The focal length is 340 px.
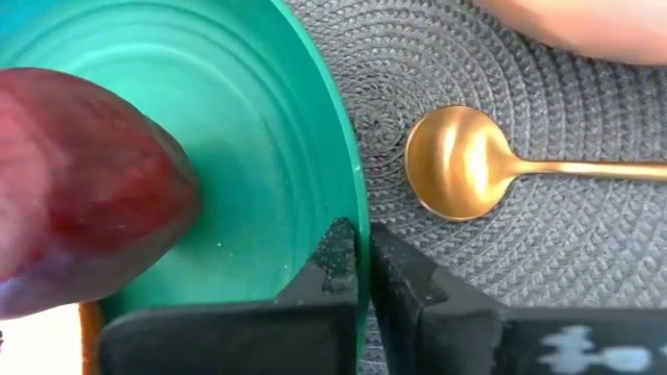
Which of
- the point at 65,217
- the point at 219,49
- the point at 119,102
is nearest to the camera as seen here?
the point at 65,217

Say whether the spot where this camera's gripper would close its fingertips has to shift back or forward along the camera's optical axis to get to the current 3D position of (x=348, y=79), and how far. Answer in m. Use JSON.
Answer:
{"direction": "forward", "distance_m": 0.030}

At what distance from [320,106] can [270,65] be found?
29mm

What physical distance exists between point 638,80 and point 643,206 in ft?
0.139

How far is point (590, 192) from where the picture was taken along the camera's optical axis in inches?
4.46

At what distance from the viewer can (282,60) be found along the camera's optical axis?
0.387 ft

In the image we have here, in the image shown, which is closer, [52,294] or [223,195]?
[52,294]

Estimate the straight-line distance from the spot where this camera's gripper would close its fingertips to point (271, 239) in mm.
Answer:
40

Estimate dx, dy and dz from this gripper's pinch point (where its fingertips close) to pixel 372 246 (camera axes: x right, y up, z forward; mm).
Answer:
(0, 3, -18)

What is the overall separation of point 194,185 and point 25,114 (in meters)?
0.053

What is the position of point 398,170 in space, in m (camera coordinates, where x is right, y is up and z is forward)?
(0.026, 0.007, 0.131)

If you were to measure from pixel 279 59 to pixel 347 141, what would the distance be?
0.043m

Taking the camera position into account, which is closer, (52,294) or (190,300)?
(52,294)

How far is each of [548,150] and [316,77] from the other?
85 mm

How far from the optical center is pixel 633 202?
110 mm

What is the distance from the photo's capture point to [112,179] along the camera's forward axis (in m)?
0.089

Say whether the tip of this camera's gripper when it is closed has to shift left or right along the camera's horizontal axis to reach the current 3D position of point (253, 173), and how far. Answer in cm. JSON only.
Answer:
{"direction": "left", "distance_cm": 4.1}

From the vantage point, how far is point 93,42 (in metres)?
0.150

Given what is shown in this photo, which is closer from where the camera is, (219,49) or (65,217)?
(65,217)

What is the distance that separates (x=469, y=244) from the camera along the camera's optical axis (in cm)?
12.1

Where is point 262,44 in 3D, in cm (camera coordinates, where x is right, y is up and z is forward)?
(-2.5, 5.2, 12.2)

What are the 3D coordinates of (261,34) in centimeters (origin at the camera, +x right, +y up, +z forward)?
(-2.5, 5.4, 12.0)

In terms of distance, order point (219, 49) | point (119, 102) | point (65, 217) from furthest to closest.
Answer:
point (219, 49) > point (119, 102) > point (65, 217)

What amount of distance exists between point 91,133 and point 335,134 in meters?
0.067

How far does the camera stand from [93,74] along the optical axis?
0.499 feet

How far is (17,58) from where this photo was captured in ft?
0.511

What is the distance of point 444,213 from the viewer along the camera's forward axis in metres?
0.117
